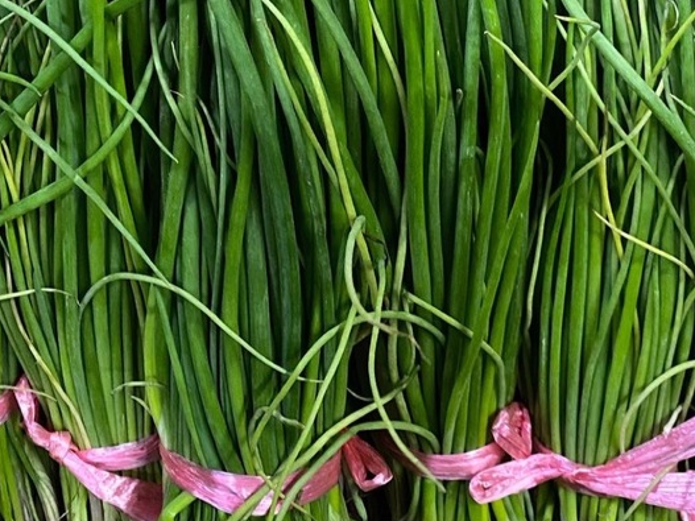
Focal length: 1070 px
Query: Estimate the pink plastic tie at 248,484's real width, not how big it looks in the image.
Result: about 11 millimeters
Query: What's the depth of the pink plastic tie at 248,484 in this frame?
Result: about 360 millimeters
